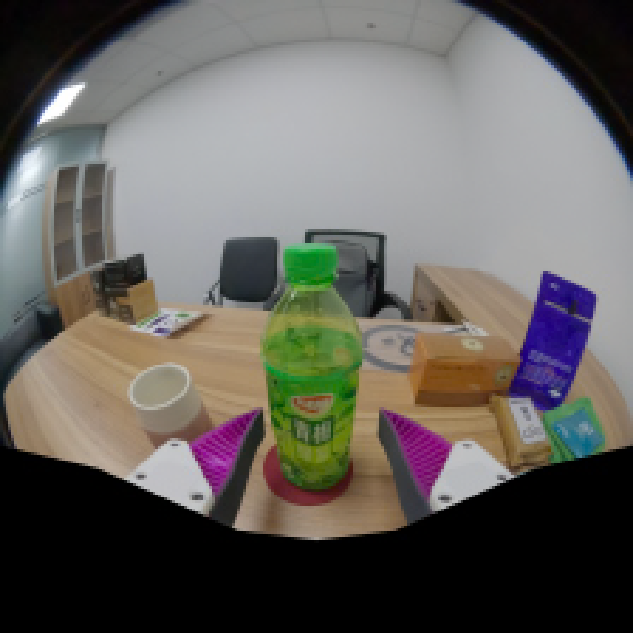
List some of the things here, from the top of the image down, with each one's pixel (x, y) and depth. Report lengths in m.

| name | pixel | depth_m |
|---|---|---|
| black office chair | [365, 252] | 1.065 |
| black office chair | [250, 264] | 1.379 |
| brown wooden box | [139, 300] | 0.494 |
| green plastic bottle | [312, 340] | 0.127 |
| brown wooden box | [445, 368] | 0.263 |
| white cup | [165, 399] | 0.232 |
| red round coaster | [272, 476] | 0.197 |

